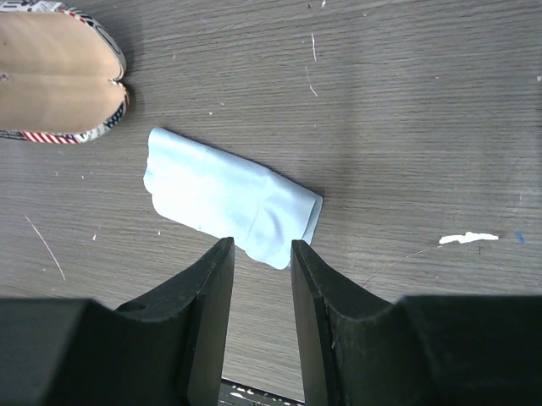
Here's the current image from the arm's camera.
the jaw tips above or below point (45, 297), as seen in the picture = above
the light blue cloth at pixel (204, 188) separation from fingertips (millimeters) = 121
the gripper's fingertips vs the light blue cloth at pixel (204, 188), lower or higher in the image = lower
